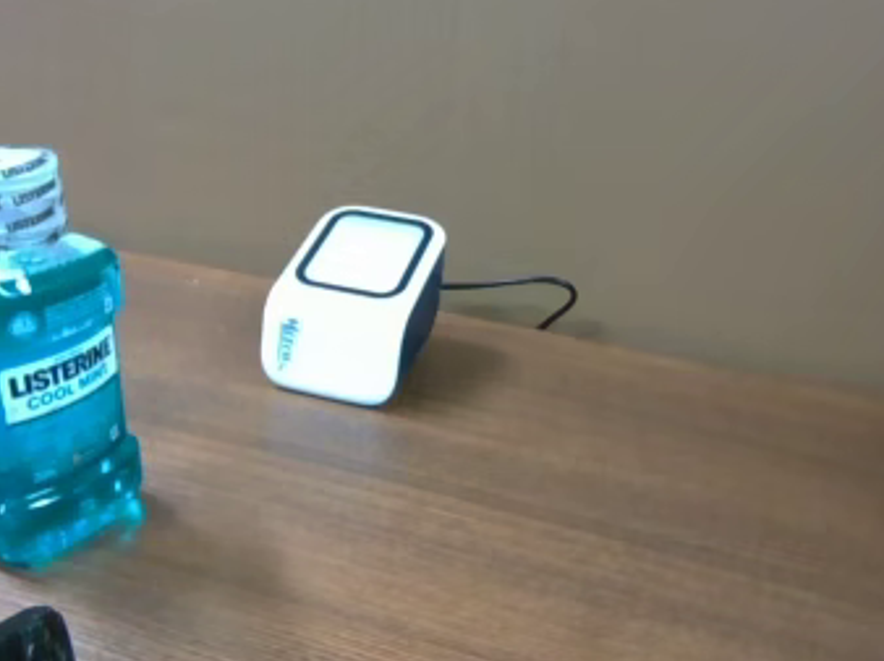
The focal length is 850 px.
Operator: For the mouthwash bottle to come in line with the fixed gripper, does it have to move right?
Robot: Yep.
Operator: Does forward motion of 4 in put the gripper's fingertips on the near side of the point level with the mouthwash bottle?
Robot: Yep.
